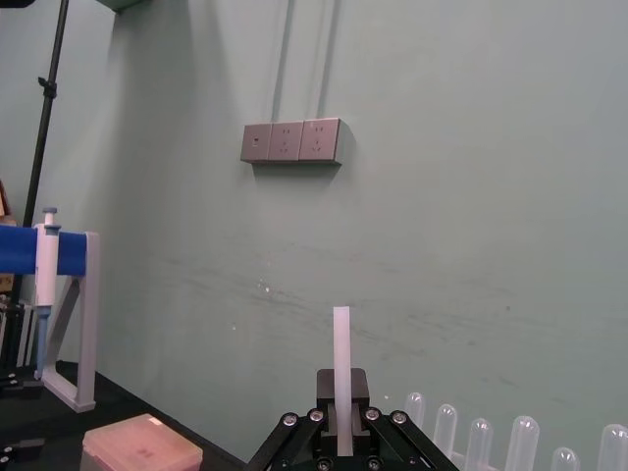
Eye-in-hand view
Operator: Let me know the depth of the spot at pixel [483, 71]. I need it in millimetres. No need to be exact.
Robot: The camera is separated from the spot at pixel [483, 71] by 669 mm.
Operator: Give the depth of the spot at pixel [175, 256] relative to the camera. I need it in millimetres. No need to be exact.
Robot: The distance from the camera to the spot at pixel [175, 256] is 1082 mm.
Operator: Give me the direct distance from the spot at pixel [175, 256] to the spot at pixel [125, 23]. I need it in millimetres. No need to be exact.
Robot: The direct distance between the spot at pixel [175, 256] and the spot at pixel [125, 23] works out to 908 mm.
Operator: I need to know: is the spot at pixel [411, 26] nearer the camera than the spot at pixel [129, 19] is?
Robot: yes
Operator: Work out how far the spot at pixel [455, 316] is from the camera's viewpoint. I need it in millimetres. No need to be exact.
Robot: From the look of it, the spot at pixel [455, 316] is 659 mm from the camera.
Operator: Which one is closer up, the spot at pixel [125, 23] or the spot at pixel [345, 287]?
Robot: In the comparison between the spot at pixel [125, 23] and the spot at pixel [345, 287], the closer to the camera is the spot at pixel [345, 287].
